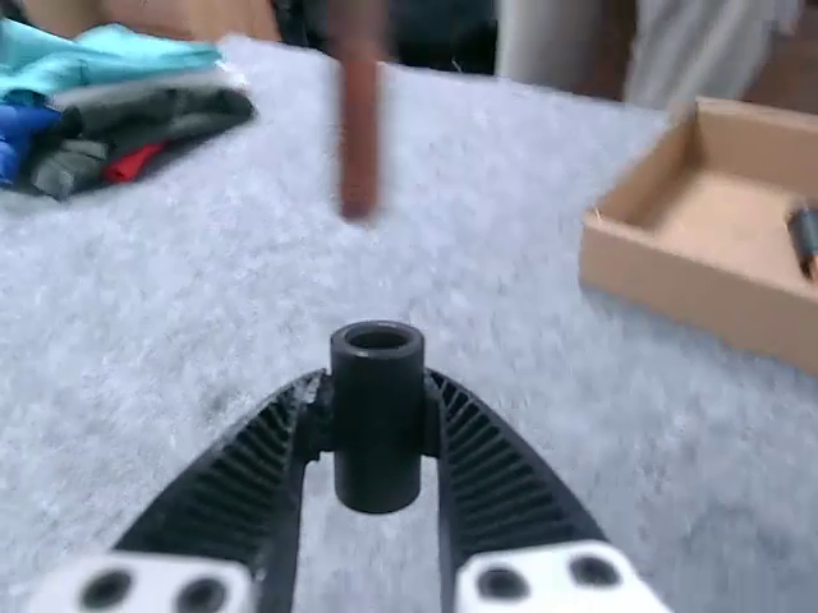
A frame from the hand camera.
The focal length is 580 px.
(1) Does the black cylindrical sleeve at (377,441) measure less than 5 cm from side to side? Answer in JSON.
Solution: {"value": true}
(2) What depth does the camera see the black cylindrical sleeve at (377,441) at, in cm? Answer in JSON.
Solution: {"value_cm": 11.2}
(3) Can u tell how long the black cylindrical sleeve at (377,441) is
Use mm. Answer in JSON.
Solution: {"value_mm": 39}
